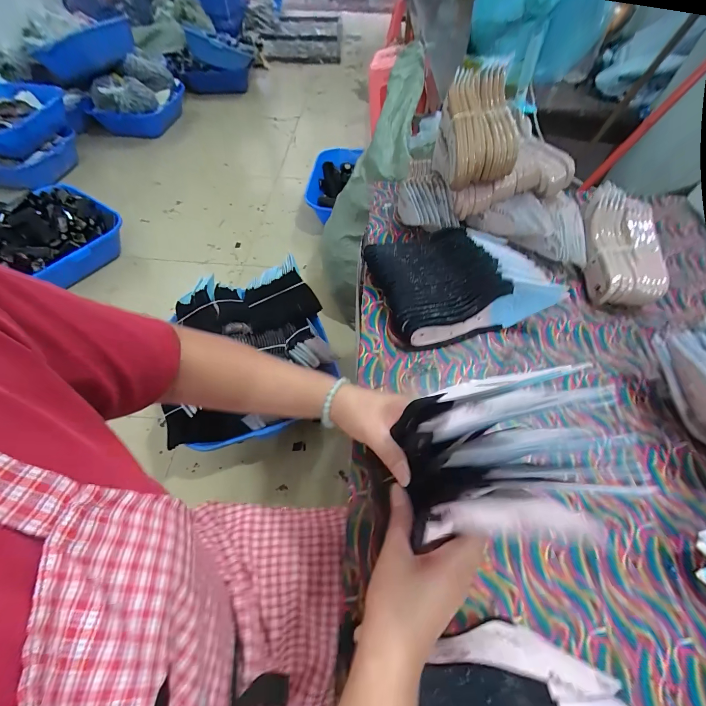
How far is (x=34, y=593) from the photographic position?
0.450 ft

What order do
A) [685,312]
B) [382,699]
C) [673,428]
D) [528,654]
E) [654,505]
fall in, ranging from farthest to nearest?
[685,312]
[673,428]
[654,505]
[528,654]
[382,699]

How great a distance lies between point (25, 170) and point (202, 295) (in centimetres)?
191.1

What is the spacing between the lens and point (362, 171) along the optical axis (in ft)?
3.822

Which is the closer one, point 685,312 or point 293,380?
point 293,380

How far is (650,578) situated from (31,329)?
1.930ft

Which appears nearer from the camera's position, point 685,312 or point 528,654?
point 528,654

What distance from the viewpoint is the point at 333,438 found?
3.554 ft

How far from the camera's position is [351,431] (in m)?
0.336

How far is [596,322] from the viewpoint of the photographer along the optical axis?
1.730 feet

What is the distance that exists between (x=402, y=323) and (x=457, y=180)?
0.248 m

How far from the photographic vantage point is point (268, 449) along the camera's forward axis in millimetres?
1085

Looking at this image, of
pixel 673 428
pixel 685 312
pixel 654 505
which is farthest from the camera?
pixel 685 312

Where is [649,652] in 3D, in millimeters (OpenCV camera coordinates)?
(282, 285, 304)

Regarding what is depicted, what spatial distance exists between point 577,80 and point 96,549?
5.508ft

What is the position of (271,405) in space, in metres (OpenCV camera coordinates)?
(-0.091, 0.058, 0.357)

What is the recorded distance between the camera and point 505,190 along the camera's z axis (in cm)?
54.8

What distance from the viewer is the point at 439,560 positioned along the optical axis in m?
0.256

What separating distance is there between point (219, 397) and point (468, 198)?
0.509m

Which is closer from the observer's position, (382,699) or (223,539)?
(382,699)

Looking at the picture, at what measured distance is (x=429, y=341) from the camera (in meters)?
0.481

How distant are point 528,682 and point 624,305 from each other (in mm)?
551

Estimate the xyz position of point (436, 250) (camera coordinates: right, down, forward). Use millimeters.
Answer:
(139, -170, 528)
